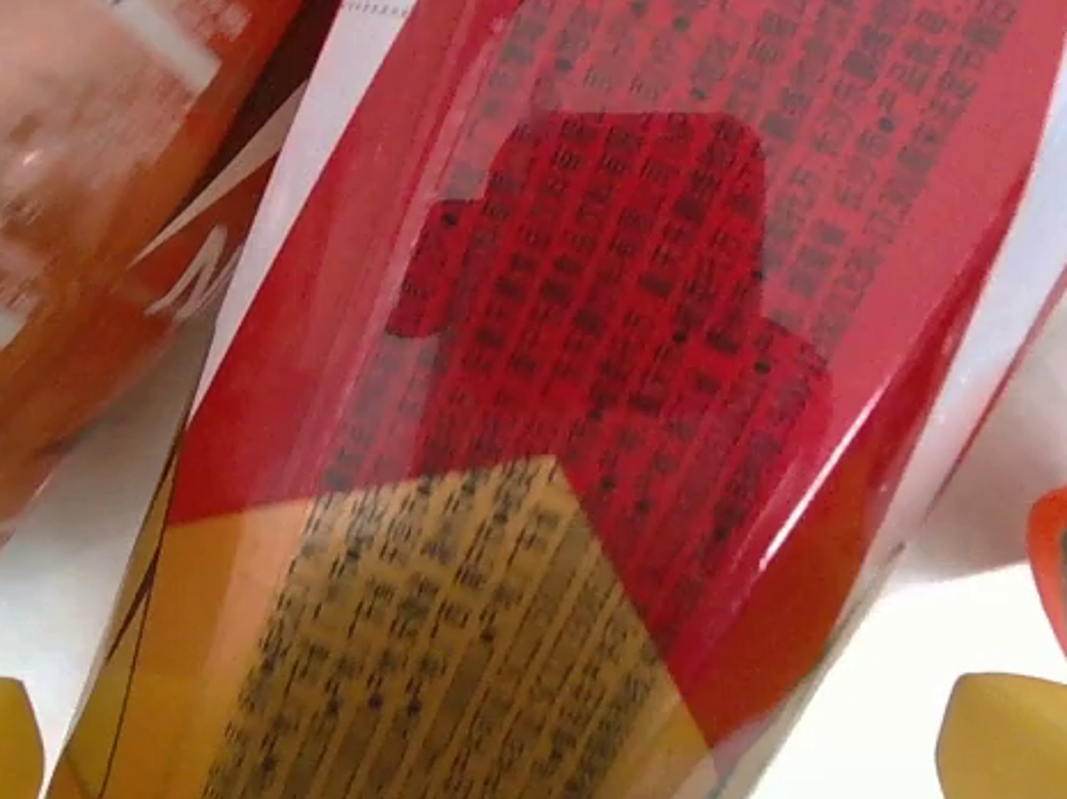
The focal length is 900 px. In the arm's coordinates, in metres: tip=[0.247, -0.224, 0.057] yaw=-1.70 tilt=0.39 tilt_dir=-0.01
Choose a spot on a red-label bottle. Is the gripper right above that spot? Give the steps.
Red-label bottle: at (678, 290)
Going straight down, the gripper lands at: (487, 725)
Gap right in the image ~ 0.015 m
Gap up in the image ~ 0.043 m
Image right, in the arm's axes = (cos(yaw), sin(yaw)) = (cos(-1.70), sin(-1.70)) = (-0.129, -0.992)
Image up, in the arm's axes = (-sin(yaw), cos(yaw)) = (0.992, -0.129)
Move = gap right * image right + gap up * image up = 0.015 * (-0.129, -0.992) + 0.043 * (0.992, -0.129) = (0.041, -0.020) m
New position = tip + move = (0.247, -0.224) + (0.041, -0.020) = (0.288, -0.244) m
Distance to move = sqrt(0.041**2 + (-0.020)**2) = 0.046 m
Lined up (within 0.02 m)? 0.046 >= 0.02, so no
